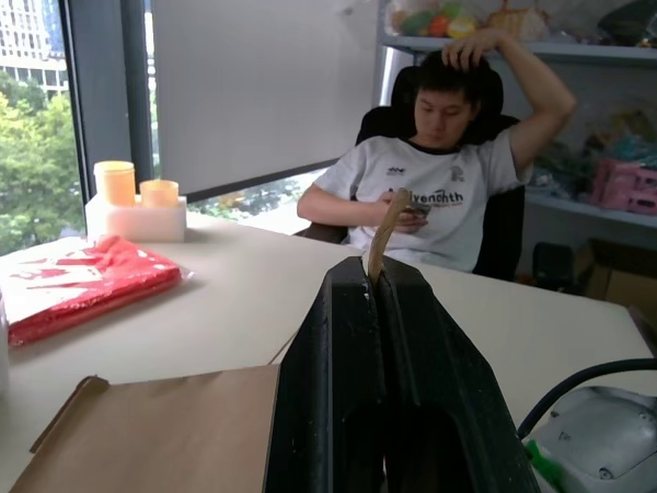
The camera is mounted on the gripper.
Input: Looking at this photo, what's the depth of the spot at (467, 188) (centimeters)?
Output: That's 106.1 centimeters.
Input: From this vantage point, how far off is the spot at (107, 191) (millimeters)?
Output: Approximately 662 millimeters.
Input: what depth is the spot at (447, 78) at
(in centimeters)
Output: About 94.5 centimeters from the camera.
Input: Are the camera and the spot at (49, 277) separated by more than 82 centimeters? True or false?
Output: false
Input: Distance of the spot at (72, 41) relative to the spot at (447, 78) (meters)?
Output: I'd say 0.834 meters.
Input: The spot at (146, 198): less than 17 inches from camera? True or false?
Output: false
